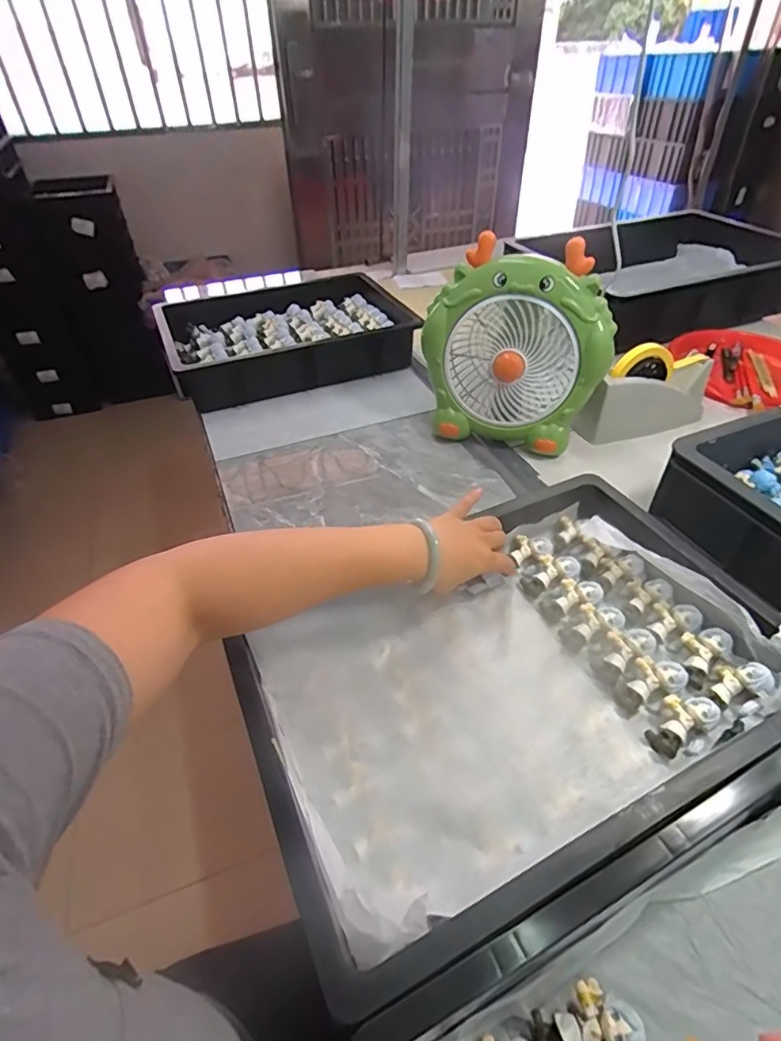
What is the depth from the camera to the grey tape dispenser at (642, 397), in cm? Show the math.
Edge pixels: (573, 421), (704, 395)
Actual size across the view: about 20.9 cm
Apparent size = sqrt((704 - 573)^2 + (421 - 395)^2) = 134 px
Focal length: about 520 px
Depth = focal length * actual size / apparent size = 520 * 20.9 / 134 = 81.1 cm
